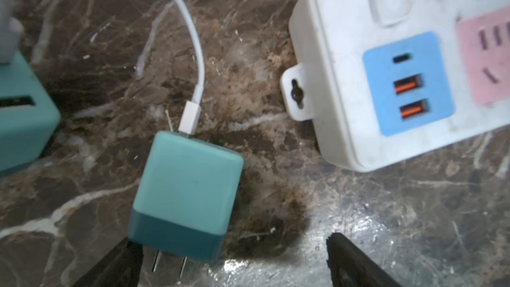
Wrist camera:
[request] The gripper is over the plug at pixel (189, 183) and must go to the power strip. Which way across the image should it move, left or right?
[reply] right
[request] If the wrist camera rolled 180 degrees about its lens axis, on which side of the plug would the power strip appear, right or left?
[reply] left
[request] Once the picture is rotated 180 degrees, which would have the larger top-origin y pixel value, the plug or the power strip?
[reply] the power strip
